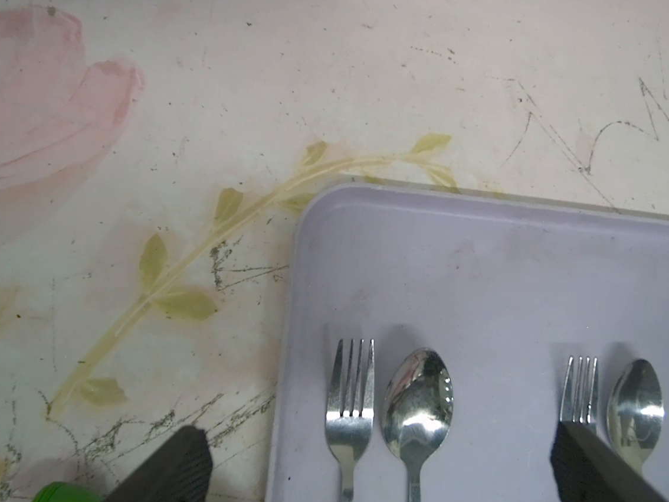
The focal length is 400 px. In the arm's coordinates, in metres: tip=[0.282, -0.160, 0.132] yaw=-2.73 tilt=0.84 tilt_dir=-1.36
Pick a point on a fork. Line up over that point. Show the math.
Fork: pixel (350, 398)
Where the gripper would land: (336, 410)
Offset right in the image: about 0.006 m
Offset up in the image: about 0.005 m
Image right, in the arm's axes = (cos(yaw), sin(yaw)) = (cos(-2.73), sin(-2.73)) = (-0.916, -0.400)
Image up, in the arm's axes = (-sin(yaw), cos(yaw)) = (0.400, -0.916)
Move = offset right * image right + offset up * image up = 0.006 * (-0.916, -0.400) + 0.005 * (0.400, -0.916) = (-0.003, -0.007) m
New position = tip + move = (0.282, -0.160) + (-0.003, -0.007) = (0.279, -0.167) m
Distance to move = sqrt((-0.003)^2 + (-0.007)^2) = 0.008 m
Lined up already (within 0.02 m)? 0.008 < 0.02, so yes
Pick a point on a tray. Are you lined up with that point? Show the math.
Tray: pixel (512, 285)
Where the gripper would land: (336, 410)
Offset right in the image: about 0.104 m
Offset up in the image: about 0.063 m
Image right, in the arm's axes = (cos(yaw), sin(yaw)) = (cos(-2.73), sin(-2.73)) = (-0.916, -0.400)
Image up, in the arm's axes = (-sin(yaw), cos(yaw)) = (0.400, -0.916)
Move = offset right * image right + offset up * image up = 0.104 * (-0.916, -0.400) + 0.063 * (0.400, -0.916) = (-0.070, -0.099) m
New position = tip + move = (0.282, -0.160) + (-0.070, -0.099) = (0.212, -0.259) m
Distance to move = sqrt((-0.070)^2 + (-0.099)^2) = 0.121 m
Lined up (within 0.02 m)? 0.121 >= 0.02, so no
